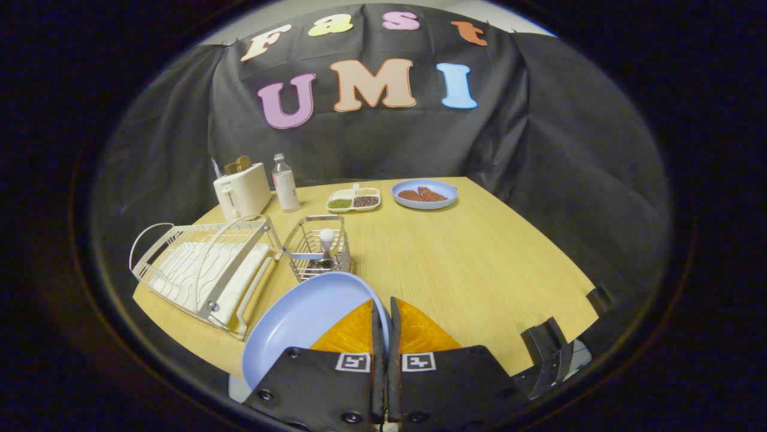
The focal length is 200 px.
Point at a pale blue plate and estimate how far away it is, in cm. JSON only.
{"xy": [408, 185], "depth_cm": 66.0}
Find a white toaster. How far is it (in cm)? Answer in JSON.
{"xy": [243, 192], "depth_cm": 47.0}
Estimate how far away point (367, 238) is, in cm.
42.7
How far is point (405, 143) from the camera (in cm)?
77.9
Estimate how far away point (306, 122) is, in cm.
69.8
